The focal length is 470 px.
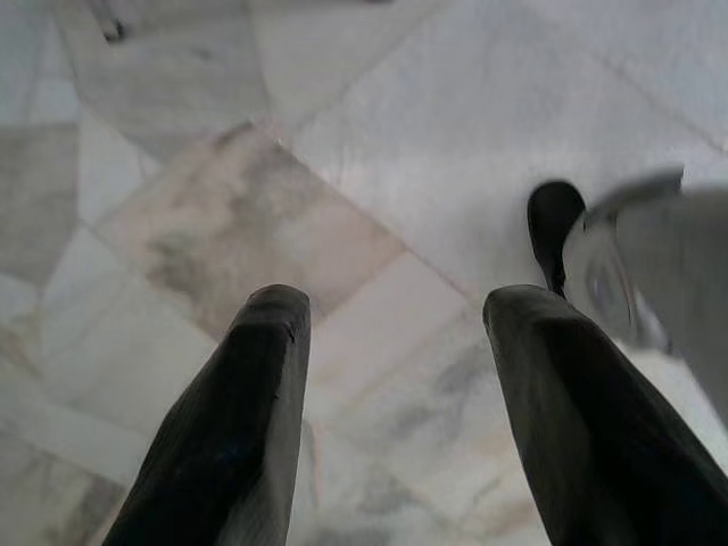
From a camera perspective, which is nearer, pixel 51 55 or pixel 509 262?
pixel 509 262

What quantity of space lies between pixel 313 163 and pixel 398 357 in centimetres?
29.2

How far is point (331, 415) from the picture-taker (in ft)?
2.233

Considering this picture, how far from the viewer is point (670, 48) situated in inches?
20.92

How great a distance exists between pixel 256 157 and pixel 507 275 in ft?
1.235

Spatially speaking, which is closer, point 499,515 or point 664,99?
point 664,99

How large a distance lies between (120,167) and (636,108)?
713mm

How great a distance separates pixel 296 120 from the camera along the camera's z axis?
2.048 feet

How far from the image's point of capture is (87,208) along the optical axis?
728 mm

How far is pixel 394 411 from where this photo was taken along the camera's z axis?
0.658 meters

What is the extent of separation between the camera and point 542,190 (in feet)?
1.864

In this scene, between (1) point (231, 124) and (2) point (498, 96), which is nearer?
(2) point (498, 96)

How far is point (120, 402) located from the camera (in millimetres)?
800

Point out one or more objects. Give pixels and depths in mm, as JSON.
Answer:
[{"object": "floor", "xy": [433, 147], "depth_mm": 594}]

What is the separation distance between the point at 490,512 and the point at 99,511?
716 mm

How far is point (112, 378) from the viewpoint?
79.2 centimetres

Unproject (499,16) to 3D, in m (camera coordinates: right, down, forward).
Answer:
(0.164, -0.313, 0.560)

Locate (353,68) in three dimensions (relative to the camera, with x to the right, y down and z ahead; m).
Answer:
(-0.016, -0.266, 0.601)
